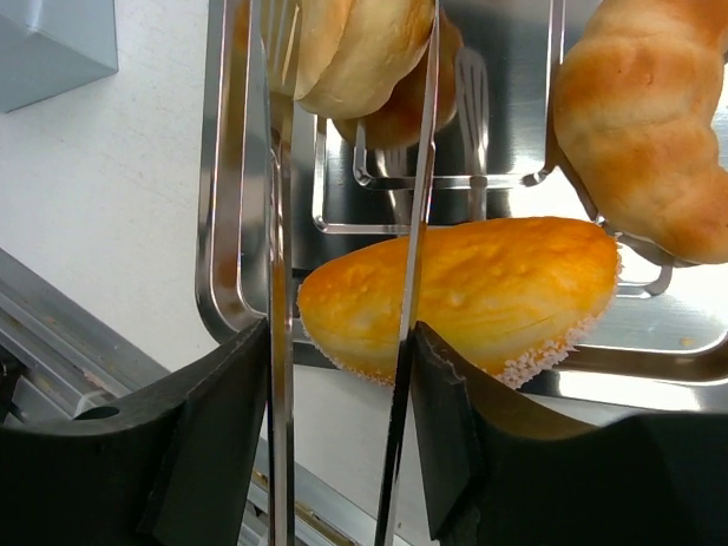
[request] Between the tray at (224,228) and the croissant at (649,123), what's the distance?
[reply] ~7.7 inches.
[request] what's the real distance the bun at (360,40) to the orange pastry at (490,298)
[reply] ~3.8 inches.
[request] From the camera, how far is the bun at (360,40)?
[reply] ~6.2 inches.
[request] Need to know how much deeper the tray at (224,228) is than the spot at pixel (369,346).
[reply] ~3.5 inches.
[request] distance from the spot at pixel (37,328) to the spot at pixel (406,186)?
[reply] ~11.4 inches.
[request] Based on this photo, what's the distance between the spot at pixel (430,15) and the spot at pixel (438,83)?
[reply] ~1.6 inches.
